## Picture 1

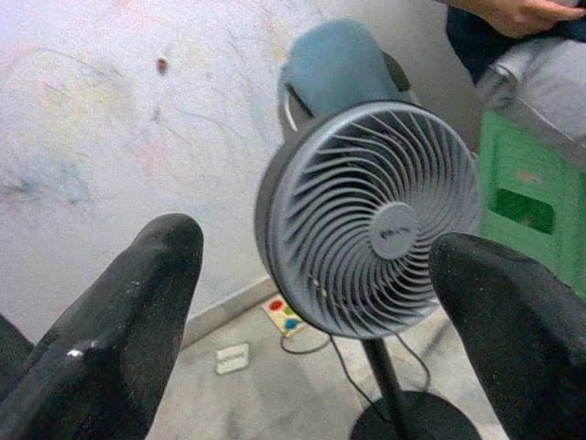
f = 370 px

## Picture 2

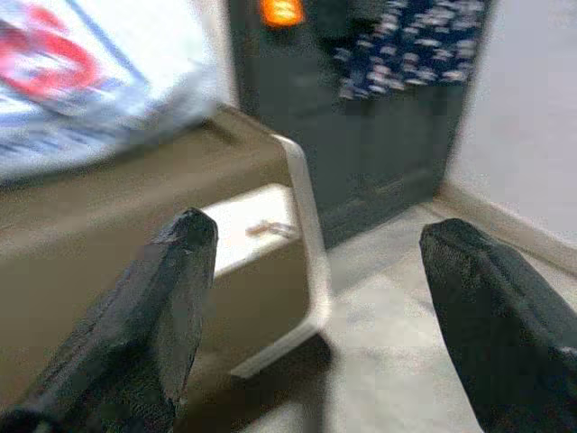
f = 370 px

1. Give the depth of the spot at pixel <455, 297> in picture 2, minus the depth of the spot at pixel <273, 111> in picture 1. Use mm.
-1013
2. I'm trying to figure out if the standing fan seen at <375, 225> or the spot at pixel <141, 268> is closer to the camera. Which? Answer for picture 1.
spot at pixel <141, 268>
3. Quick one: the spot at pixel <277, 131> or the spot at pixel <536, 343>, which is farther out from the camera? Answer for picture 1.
spot at pixel <277, 131>
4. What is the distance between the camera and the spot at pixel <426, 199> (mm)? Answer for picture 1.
400
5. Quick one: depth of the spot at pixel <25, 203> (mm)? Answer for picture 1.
920
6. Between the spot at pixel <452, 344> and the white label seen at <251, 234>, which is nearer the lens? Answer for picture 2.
spot at pixel <452, 344>
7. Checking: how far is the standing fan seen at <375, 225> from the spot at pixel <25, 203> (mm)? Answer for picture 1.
934
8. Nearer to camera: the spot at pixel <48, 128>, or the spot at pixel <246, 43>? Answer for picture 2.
spot at pixel <48, 128>
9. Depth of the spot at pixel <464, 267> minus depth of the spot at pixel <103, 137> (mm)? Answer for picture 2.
-224
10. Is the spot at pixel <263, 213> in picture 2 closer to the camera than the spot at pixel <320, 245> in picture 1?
yes
